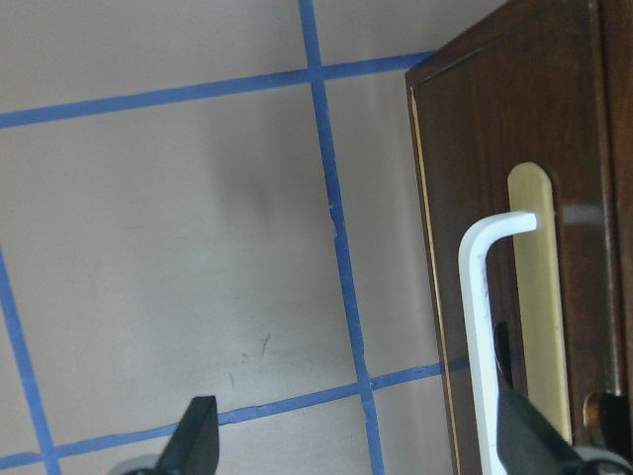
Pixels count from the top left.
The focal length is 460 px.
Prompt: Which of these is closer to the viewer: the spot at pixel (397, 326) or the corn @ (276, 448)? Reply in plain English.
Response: No corn in view, so I can't say.

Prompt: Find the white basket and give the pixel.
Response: I'd need a view that shows the white basket, and this one doesn't.

Prompt: how far away is the spot at pixel (347, 27) from the camera in this shot
Use millimeters. Reply in plain English.
Response: From where the picture was taken, the spot at pixel (347, 27) is about 324mm away.

Prompt: I need to know if the white handle @ (486, 328) is closer than 400mm to the camera.
Response: yes

